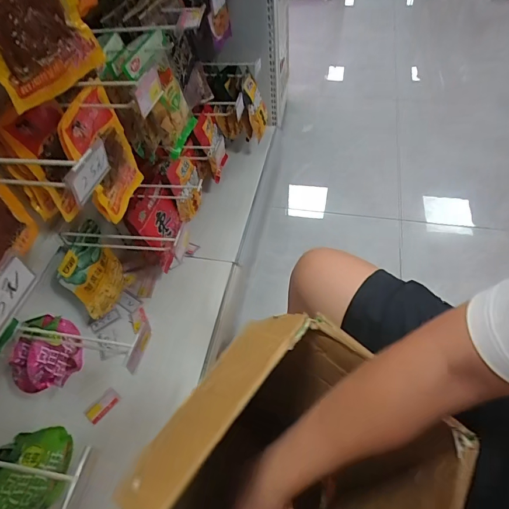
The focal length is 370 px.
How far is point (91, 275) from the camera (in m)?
0.886
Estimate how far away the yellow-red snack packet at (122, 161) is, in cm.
68.3
